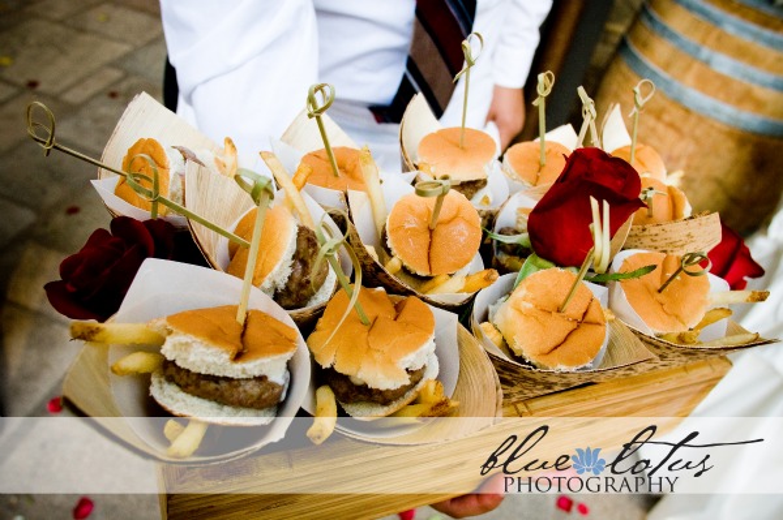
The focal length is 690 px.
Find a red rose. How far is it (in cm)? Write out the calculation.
Pixel: (108, 267)
Endpoints: (55, 309), (166, 222)
Size in pixels = √((166 − 55)² + (309 − 222)²) = 141 px
Actual size ≈ 7.2 cm
Distance = focal length × actual size ÷ size in pixels = 690 × 7.2 ÷ 141 = 35.2 cm
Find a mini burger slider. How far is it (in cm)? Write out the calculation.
Pixel: (223, 365)
Endpoints: (153, 373), (287, 364)
Size in pixels = √((287 − 153)² + (373 − 364)²) = 134 px
Actual size ≈ 6.4 cm
Distance = focal length × actual size ÷ size in pixels = 690 × 6.4 ÷ 134 = 33.0 cm
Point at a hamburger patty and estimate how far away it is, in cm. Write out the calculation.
Pixel: (225, 387)
Endpoints: (163, 375), (279, 399)
Size in pixels = √((279 − 163)² + (399 − 375)²) = 118 px
Actual size ≈ 5.6 cm
Distance = focal length × actual size ÷ size in pixels = 690 × 5.6 ÷ 118 = 32.7 cm
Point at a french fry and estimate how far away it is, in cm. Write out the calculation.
Pixel: (115, 332)
Endpoints: (71, 329), (165, 338)
Size in pixels = √((165 − 71)² + (338 − 329)²) = 94 px
Actual size ≈ 4.2 cm
Distance = focal length × actual size ÷ size in pixels = 690 × 4.2 ÷ 94 = 30.8 cm
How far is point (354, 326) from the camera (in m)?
0.367
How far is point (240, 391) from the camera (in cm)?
33.0
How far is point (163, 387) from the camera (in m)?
0.328
